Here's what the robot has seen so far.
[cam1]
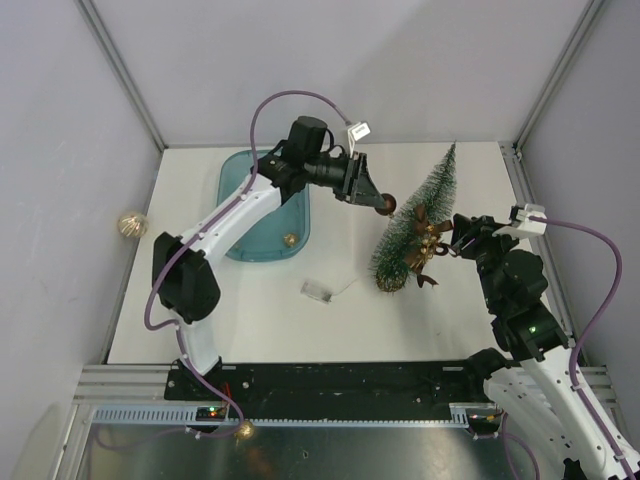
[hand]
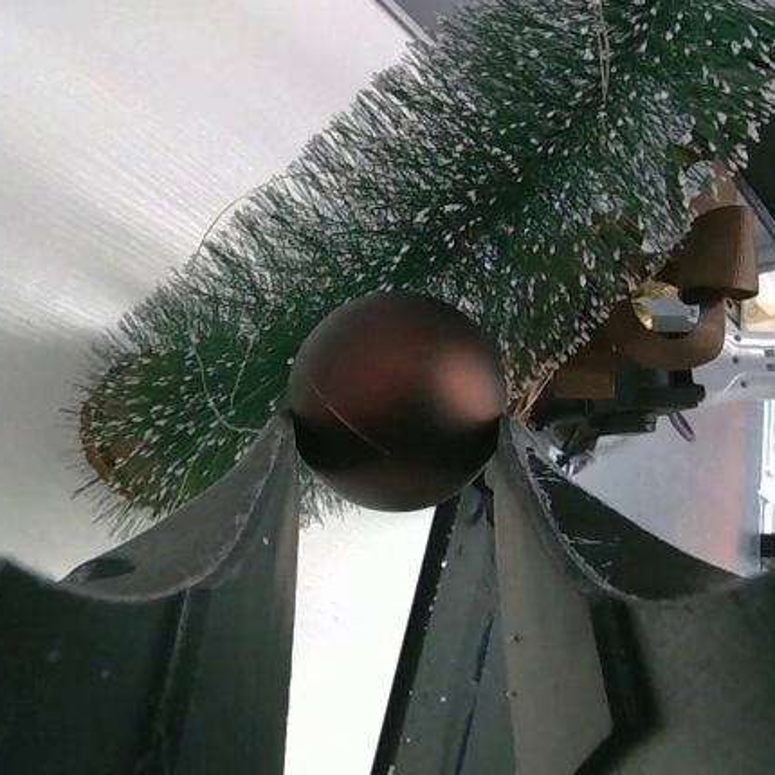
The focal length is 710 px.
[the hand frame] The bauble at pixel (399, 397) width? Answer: Approximately 0.044 m.
